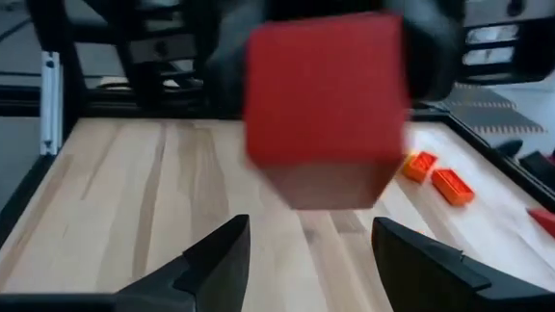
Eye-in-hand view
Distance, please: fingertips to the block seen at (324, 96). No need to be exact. It's 6 centimetres.
